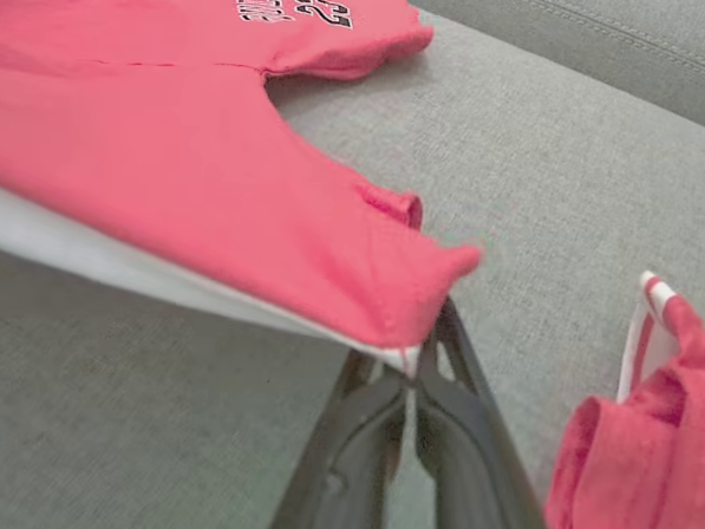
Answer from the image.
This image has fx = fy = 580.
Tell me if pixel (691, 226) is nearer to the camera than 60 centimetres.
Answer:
Yes.
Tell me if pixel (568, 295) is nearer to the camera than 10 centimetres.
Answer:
No.
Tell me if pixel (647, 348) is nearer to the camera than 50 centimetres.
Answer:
Yes.
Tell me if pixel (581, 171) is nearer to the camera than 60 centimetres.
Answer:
Yes.
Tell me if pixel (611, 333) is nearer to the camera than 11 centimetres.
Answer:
No.
